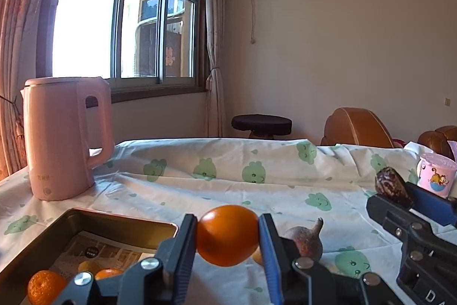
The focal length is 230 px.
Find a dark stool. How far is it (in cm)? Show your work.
Position in the image: (261, 126)
Opposite edges: (231, 125), (292, 128)
Apparent span = sqrt((292 - 231)**2 + (128 - 125)**2) = 61 px
Actual span ~ 57.9 cm
Depth = focal length * actual span / apparent span = 230 * 57.9 / 61 = 218.3 cm
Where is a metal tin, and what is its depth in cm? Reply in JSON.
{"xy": [122, 225], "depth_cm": 22.8}
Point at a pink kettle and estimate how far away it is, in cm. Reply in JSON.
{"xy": [64, 137], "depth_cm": 31.6}
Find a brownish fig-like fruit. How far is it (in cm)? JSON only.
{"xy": [305, 239], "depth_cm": 20.6}
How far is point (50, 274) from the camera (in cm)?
13.7
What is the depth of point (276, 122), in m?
2.069
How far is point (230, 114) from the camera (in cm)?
263.9
